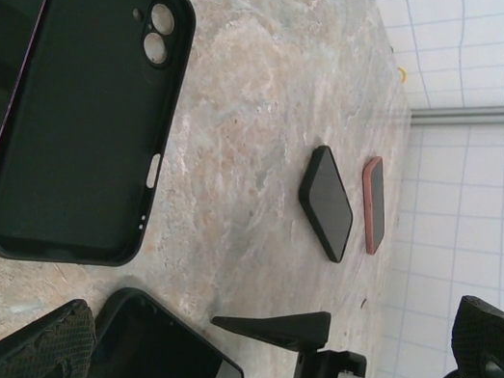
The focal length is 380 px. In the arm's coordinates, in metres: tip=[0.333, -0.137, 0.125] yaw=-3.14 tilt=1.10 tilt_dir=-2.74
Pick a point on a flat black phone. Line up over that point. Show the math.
Flat black phone: pixel (328, 202)
Going straight down, the gripper lands at: (26, 255)
Offset right in the image ≈ 0.308 m
Offset up in the image ≈ -0.023 m (as if seen from straight overhead; perspective puts the point's pixel above the landing spot)
Image right, in the arm's axes = (cos(yaw), sin(yaw)) = (cos(-3.14), sin(-3.14)) = (-1.000, -0.002)
Image up, in the arm's axes = (-sin(yaw), cos(yaw)) = (0.002, -1.000)
Move = offset right × image right + offset up × image up = 0.308 × (-1.000, -0.002) + (-0.023) × (0.002, -1.000) = (-0.308, 0.022) m
Target = tip + move = (0.333, -0.137) + (-0.308, 0.022) = (0.025, -0.115) m
Length of the move = √((-0.308)² + 0.022²) = 0.309 m
Already lined up (within 0.02 m)? 0.309 ≥ 0.02, so no
